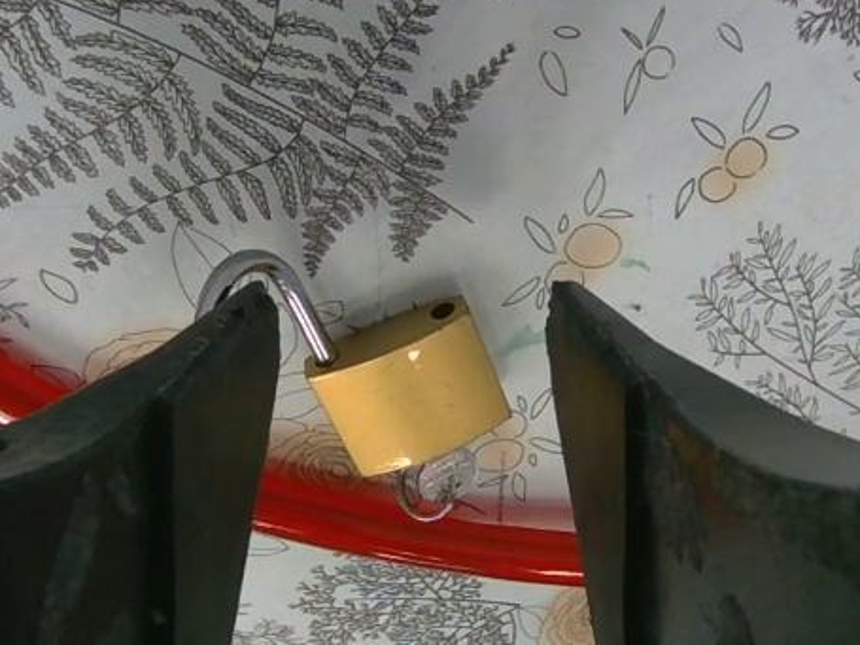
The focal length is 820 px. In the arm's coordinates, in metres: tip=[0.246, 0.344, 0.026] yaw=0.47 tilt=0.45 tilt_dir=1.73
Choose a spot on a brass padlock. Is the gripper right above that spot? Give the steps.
Brass padlock: at (405, 392)
Spot straight below the gripper: (397, 244)
Offset right in the picture ≈ 0.000 m
Offset up in the picture ≈ -0.029 m
Picture right, in the arm's axes = (cos(yaw), sin(yaw)) = (cos(0.47), sin(0.47)) = (0.892, 0.453)
Picture up, in the arm's axes = (-sin(yaw), cos(yaw)) = (-0.453, 0.892)
Move = offset right × picture right + offset up × picture up = 0.000 × (0.892, 0.453) + (-0.029) × (-0.453, 0.892) = (0.013, -0.026) m
Target = tip + move = (0.246, 0.344) + (0.013, -0.026) = (0.259, 0.318) m
Distance to move = √(0.013² + (-0.026)²) = 0.029 m
Lined up (within 0.02 m)? 0.029 ≥ 0.02, so no
